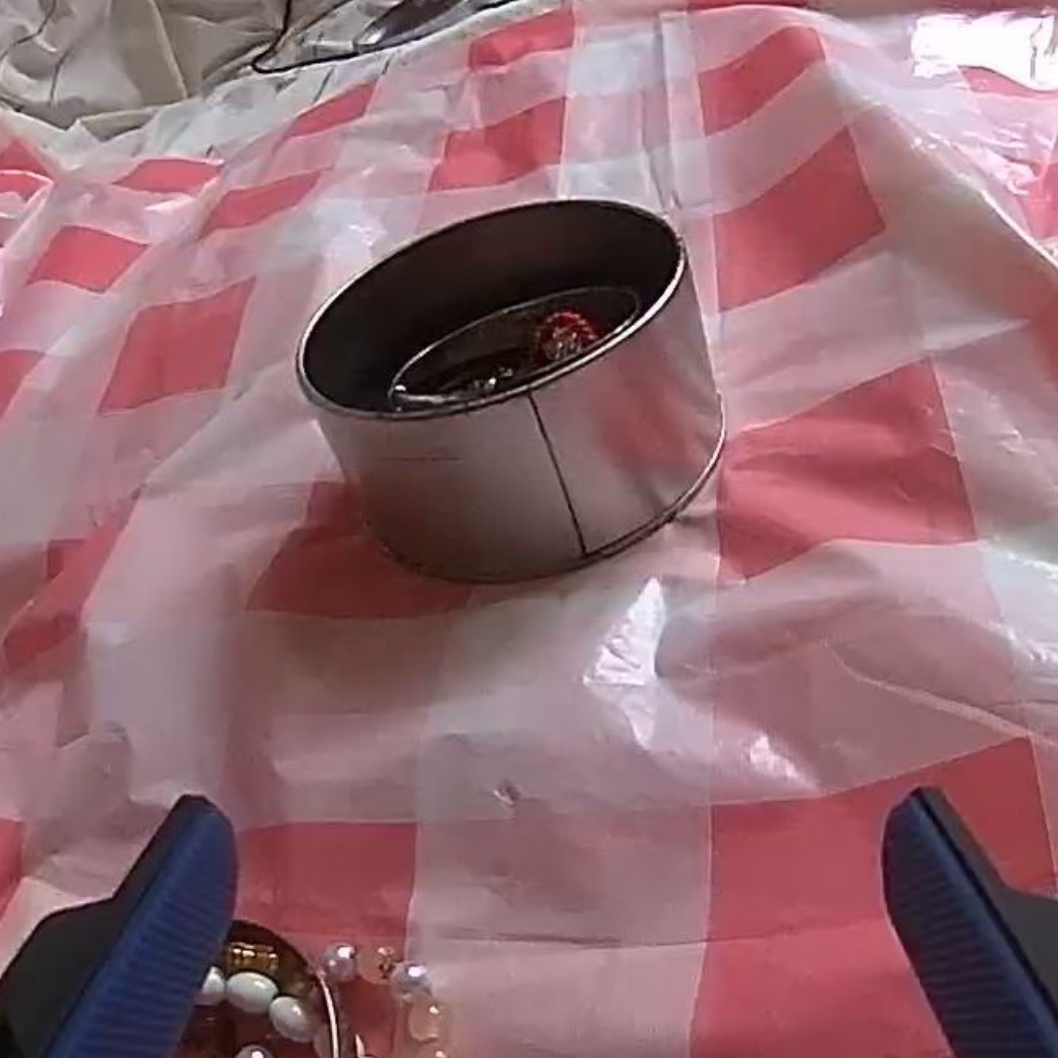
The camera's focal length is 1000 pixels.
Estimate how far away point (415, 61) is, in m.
0.488
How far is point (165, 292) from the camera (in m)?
0.372
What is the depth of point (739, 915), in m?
0.152
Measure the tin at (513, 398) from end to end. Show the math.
Physical size: about 8.8 cm
Edges: (345, 473), (700, 315)
Size in the image = sqrt((700 - 345)^2 + (473 - 315)^2) = 389 px
